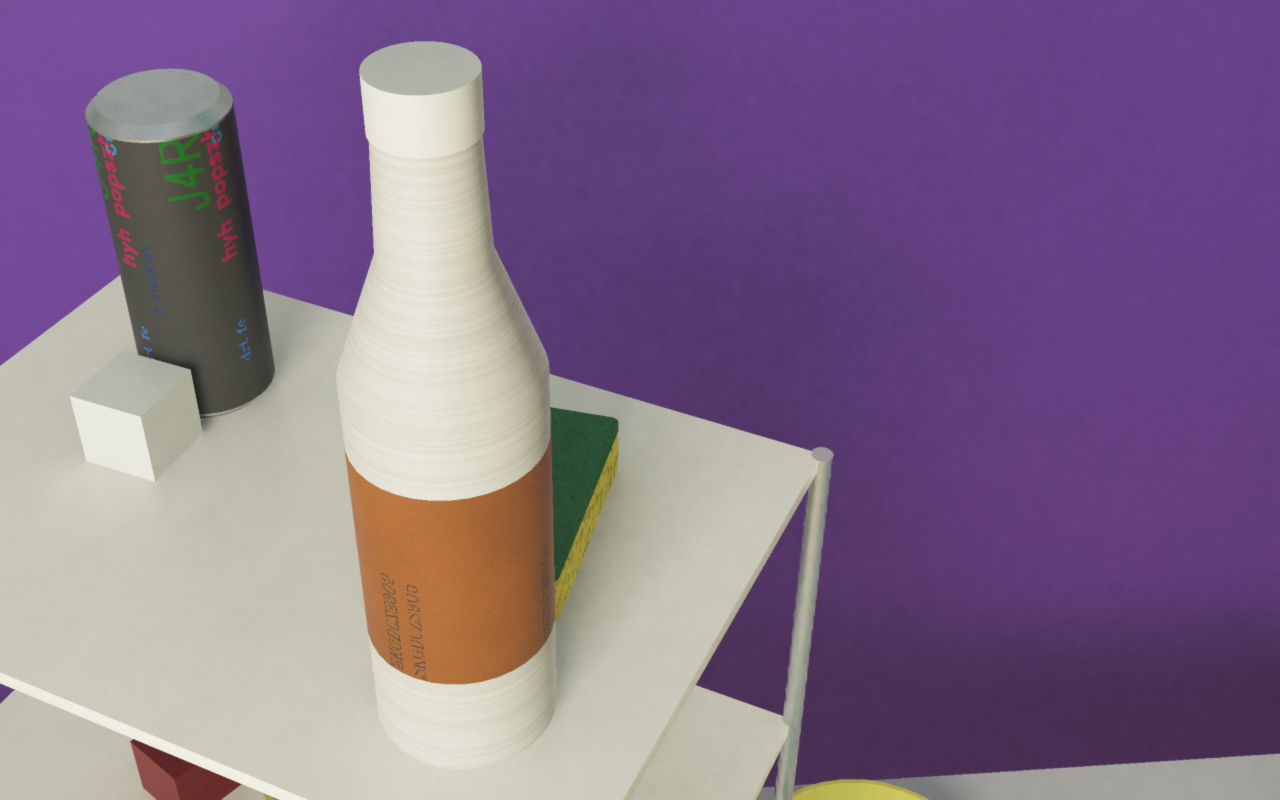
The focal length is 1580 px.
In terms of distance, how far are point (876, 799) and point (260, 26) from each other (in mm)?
656

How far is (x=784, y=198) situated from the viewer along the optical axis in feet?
3.707

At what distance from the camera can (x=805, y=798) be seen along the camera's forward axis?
107.5 centimetres

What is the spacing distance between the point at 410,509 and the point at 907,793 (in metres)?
0.722

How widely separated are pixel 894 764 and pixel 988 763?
9.5cm

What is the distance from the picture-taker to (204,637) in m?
0.552

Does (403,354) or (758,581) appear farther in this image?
(758,581)

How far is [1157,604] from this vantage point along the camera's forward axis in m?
1.430

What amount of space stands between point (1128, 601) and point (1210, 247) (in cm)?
37.7

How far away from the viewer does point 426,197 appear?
0.396 meters

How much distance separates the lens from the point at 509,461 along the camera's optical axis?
43.9 cm

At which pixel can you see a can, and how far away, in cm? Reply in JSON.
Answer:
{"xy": [184, 231], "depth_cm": 59.1}

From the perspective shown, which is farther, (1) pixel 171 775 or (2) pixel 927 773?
(2) pixel 927 773

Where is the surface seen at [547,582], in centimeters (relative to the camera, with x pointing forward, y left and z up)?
(48.6, 2.8, -5.6)

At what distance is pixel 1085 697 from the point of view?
4.923 ft

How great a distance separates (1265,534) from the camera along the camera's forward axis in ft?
4.551

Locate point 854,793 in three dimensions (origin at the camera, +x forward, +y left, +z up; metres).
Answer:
(1.081, -0.147, -0.269)

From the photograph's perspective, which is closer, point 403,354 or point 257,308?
point 403,354
